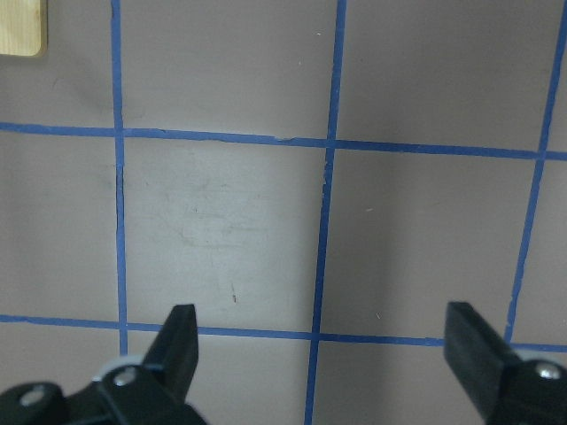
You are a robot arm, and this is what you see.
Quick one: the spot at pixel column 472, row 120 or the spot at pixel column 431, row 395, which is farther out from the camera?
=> The spot at pixel column 431, row 395.
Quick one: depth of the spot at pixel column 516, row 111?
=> Approximately 46.0 cm.
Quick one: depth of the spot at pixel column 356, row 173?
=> Approximately 47.5 cm.
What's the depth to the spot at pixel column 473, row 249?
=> Approximately 49.3 cm.
